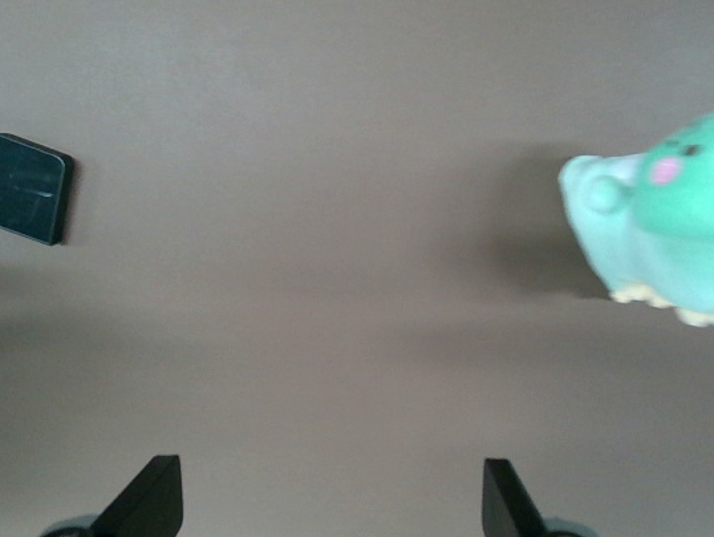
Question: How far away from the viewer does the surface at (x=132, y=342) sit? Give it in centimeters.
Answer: 51.7

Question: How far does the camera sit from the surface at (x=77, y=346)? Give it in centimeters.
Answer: 52.2

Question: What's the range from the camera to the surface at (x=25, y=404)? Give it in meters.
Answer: 0.542

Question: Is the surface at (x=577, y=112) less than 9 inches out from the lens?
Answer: No.

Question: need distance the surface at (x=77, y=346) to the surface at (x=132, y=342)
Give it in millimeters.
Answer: 58

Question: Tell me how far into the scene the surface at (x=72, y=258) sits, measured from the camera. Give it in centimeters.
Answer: 50.2

